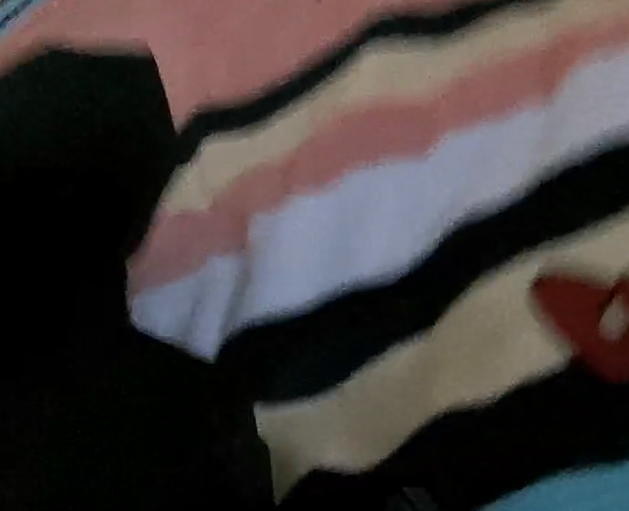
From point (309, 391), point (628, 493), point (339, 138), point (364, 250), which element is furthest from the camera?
point (339, 138)

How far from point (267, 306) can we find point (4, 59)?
0.63 metres

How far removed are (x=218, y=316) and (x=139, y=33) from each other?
374mm

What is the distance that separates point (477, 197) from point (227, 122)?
16.8 cm

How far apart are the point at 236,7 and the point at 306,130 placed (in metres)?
0.22

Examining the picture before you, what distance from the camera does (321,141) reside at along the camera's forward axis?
0.915ft

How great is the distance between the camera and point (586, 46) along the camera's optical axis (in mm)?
255

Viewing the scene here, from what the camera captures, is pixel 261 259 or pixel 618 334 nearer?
pixel 618 334

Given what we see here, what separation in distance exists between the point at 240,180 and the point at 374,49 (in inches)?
4.46

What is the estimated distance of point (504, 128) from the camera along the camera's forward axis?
24.3 cm

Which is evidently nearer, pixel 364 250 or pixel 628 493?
pixel 628 493

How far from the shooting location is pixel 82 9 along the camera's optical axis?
0.62 m

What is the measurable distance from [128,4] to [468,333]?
1.798 feet

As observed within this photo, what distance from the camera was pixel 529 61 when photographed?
26.7cm

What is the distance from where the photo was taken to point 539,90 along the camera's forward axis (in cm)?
25.1

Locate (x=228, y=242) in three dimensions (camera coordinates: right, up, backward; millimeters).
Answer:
(-40, 6, -260)

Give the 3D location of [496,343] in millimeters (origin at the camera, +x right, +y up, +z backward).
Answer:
(59, -26, -170)

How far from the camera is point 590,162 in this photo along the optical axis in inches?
8.20

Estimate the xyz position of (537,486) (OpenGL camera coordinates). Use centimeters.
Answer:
(5.7, -5.2, -12.0)

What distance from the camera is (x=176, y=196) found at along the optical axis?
0.30 meters

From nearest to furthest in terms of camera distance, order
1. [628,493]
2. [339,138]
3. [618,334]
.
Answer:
[628,493] < [618,334] < [339,138]

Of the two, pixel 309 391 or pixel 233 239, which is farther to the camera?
pixel 233 239

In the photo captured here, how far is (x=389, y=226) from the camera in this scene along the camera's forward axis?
234mm
